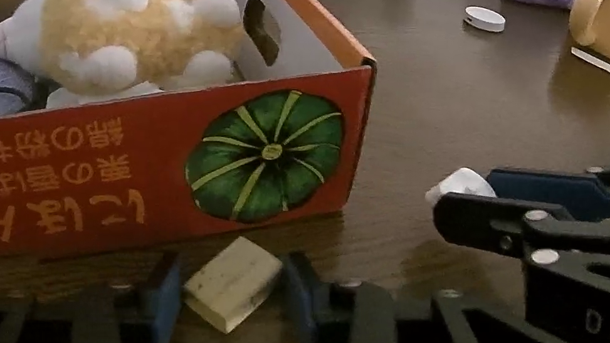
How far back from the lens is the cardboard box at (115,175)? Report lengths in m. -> ~0.157 metres
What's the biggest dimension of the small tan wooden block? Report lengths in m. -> ~0.033 metres
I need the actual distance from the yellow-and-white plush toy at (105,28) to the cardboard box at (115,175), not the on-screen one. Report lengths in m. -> ~0.065 metres
